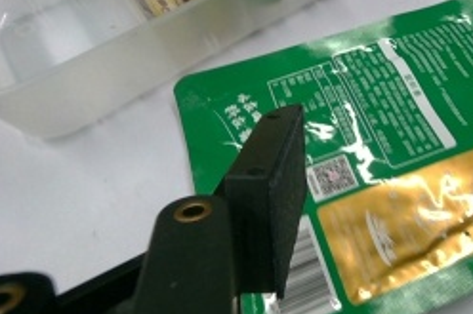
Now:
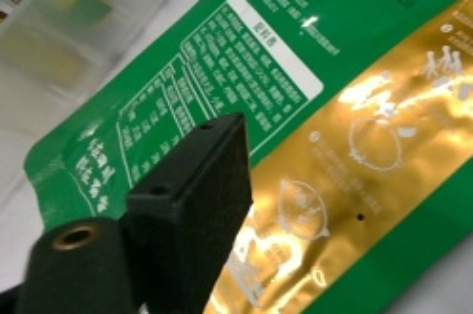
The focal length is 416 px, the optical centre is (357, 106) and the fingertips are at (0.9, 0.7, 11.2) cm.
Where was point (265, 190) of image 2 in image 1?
[406, 194]
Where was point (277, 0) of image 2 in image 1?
[424, 65]
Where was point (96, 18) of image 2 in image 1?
[269, 1]
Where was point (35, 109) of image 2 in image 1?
[191, 45]
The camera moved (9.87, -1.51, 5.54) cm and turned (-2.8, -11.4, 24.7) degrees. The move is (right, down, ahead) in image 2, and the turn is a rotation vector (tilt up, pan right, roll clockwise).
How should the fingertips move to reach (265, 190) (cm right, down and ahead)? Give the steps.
Same point in image 1: (406, 194)
Lens distortion: small
With the camera's turn undone = (406, 194) rotated by (2.8, 11.4, -24.7) degrees = (520, 130)
Parallax in x = 520 - 265 = 255 px
Pixels from centre = 520 - 357 = 163 px
Depth = (focal length × move right - pixels from centre × move ahead) / parallax = (416 × 9.87 - 163 × 5.54) / 255 = (4105.92 - 903.02) / 255 = 3202.9 / 255 = 12.6 cm
Right of the camera = (x - centre x) × depth / focal length = (265 - 357) × 12.6 / 416 = -2.8 cm
Down from the camera = (y - centre y) × depth / focal length = (190 - 106) × 12.6 / 416 = 2.5 cm
Offset = (right, down, depth) - fingertips = (-2.8, 2.5, 12.6) - (0.9, 0.7, 11.2) = (-3.7, 1.8, 1.4) cm
Would closing now pinch that exact spot? no
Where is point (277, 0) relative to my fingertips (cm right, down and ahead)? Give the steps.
Same point in image 1: (424, 65)
Lens distortion: small
With the camera's turn undone = (424, 65) rotated by (2.8, 11.4, -24.7) degrees = (481, -2)
Parallax in x = 481 - 277 = 204 px
Pixels from centre = 481 - 357 = 124 px
Depth = (focal length × move right - pixels from centre × move ahead) / parallax = (416 × 9.87 - 124 × 5.54) / 204 = (4105.92 - 686.96) / 204 = 3418.96 / 204 = 16.8 cm
Right of the camera = (x - centre x) × depth / focal length = (277 - 357) × 16.8 / 416 = -3.2 cm
Down from the camera = (y - centre y) × depth / focal length = (0 - 106) × 16.8 / 416 = -4.3 cm
Offset = (right, down, depth) - fingertips = (-3.2, -4.3, 16.8) - (0.9, 0.7, 11.2) = (-4.1, -5.0, 5.6) cm
Would closing now pinch that exact spot? no
